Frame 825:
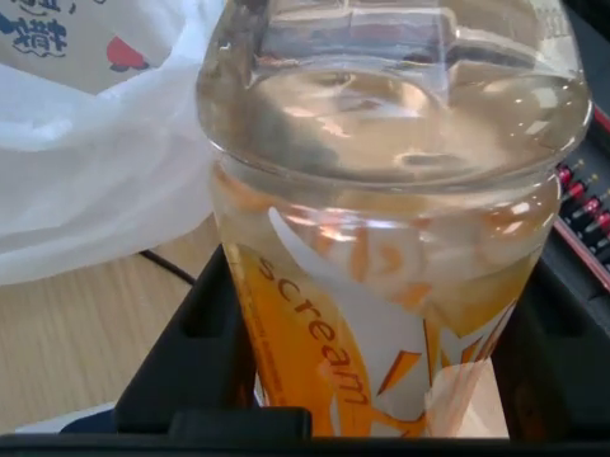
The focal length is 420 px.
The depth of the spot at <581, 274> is 160.3 centimetres.
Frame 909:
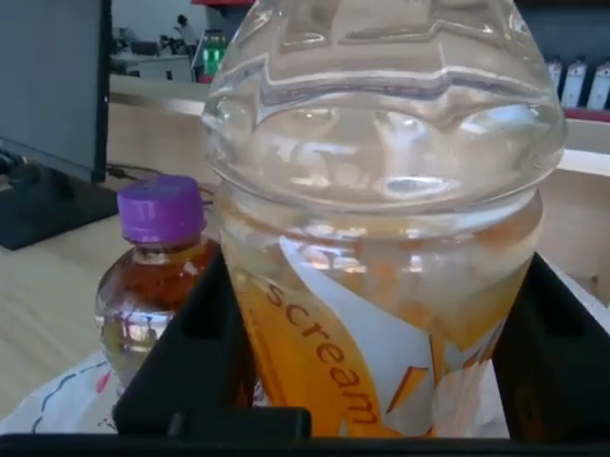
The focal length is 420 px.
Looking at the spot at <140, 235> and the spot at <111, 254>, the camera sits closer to the spot at <140, 235>.
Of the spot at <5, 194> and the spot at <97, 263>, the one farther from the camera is the spot at <5, 194>.
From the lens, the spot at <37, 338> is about 39.8 centimetres away.
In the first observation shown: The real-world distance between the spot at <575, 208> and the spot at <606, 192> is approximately 12.2 centimetres.
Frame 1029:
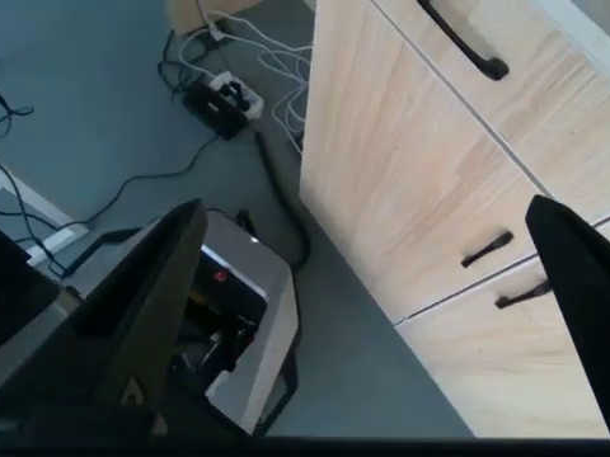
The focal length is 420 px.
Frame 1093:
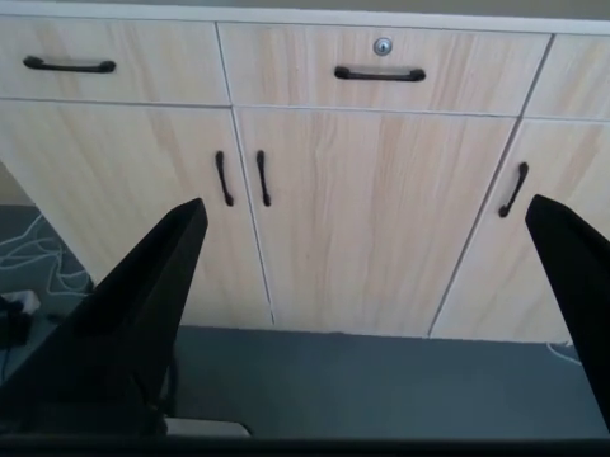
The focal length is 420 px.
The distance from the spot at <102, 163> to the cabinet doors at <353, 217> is 46.5 centimetres.
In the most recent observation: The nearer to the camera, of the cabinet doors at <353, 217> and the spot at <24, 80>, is the spot at <24, 80>.
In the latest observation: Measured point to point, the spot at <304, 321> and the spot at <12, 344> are 86.5 centimetres apart.
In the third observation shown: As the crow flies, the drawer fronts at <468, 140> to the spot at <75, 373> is 43.9 centimetres.
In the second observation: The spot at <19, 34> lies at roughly 54.6 centimetres from the camera.
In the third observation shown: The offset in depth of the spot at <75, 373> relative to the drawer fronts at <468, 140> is -36.5 centimetres.
